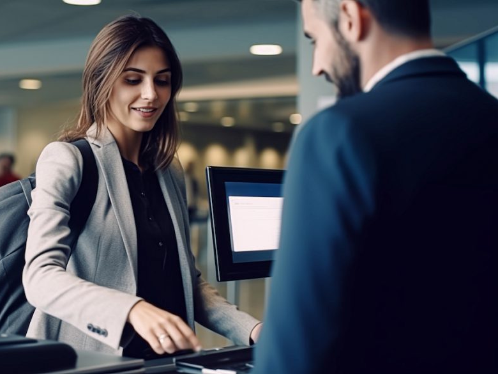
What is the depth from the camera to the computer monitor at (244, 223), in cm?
169.6
